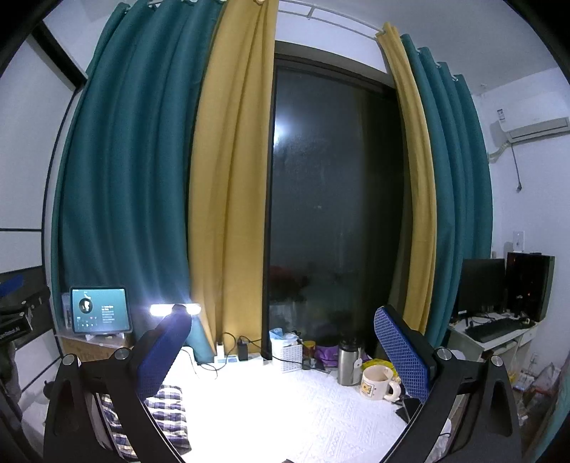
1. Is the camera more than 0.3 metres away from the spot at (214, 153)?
yes
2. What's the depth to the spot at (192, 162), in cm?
60.8 centimetres
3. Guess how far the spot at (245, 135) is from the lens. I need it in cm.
65.8 centimetres
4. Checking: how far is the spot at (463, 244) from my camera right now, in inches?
31.6 inches
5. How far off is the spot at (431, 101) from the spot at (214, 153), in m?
1.015 metres
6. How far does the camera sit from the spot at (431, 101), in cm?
71.1 centimetres
